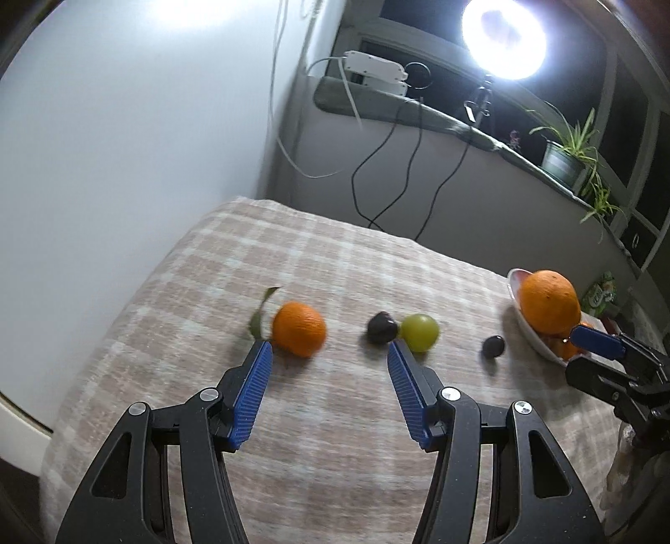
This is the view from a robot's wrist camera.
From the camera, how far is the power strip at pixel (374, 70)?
about 16.2in
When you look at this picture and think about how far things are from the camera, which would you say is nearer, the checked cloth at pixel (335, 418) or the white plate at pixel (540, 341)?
the checked cloth
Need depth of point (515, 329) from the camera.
about 9.8in
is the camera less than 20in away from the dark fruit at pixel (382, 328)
yep
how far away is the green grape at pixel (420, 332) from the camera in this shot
about 7.3in
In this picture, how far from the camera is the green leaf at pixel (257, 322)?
about 6.7in
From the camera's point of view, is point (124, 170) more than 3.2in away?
yep
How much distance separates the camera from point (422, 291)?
about 10.2in
